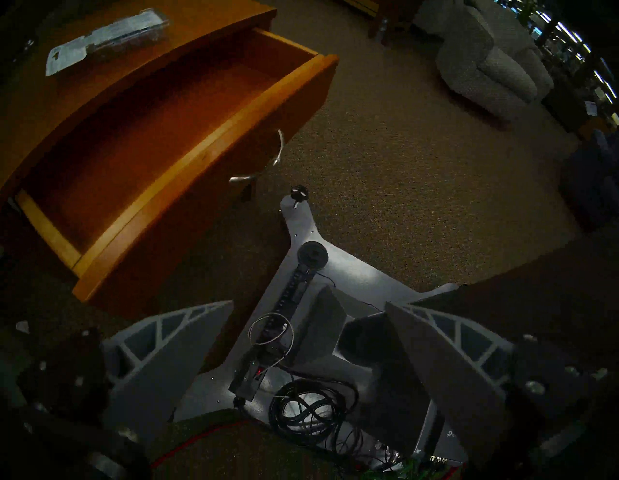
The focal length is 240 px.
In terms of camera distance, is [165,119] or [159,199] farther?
[165,119]

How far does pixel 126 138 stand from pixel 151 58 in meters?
0.118

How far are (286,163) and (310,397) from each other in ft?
2.808

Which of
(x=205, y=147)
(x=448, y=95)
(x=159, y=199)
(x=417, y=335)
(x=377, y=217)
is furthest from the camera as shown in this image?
(x=448, y=95)

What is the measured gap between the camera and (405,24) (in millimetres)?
1876

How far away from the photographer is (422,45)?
2072 mm

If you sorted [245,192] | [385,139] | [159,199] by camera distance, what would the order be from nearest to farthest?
[159,199] < [245,192] < [385,139]

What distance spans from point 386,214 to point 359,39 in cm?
171.8

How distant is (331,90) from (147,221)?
1.443 metres

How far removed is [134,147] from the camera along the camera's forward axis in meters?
0.290

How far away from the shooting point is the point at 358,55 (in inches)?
62.06

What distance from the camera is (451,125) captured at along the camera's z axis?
58.06 inches

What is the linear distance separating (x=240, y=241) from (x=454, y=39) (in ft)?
7.129

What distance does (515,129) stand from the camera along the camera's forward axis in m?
1.812

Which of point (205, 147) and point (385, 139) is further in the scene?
point (385, 139)

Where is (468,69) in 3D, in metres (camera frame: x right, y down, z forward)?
(1.135, -1.221, 1.386)

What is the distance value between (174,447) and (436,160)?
1.675 m

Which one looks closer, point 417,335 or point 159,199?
point 417,335

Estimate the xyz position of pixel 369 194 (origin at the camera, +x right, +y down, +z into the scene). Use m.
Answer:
(0.273, -0.207, 1.042)

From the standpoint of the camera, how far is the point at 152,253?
0.196m

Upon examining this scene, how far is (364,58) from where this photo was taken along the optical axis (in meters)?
1.585

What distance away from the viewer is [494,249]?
1118 millimetres

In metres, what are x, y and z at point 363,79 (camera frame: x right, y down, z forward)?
(0.362, -1.061, 1.439)
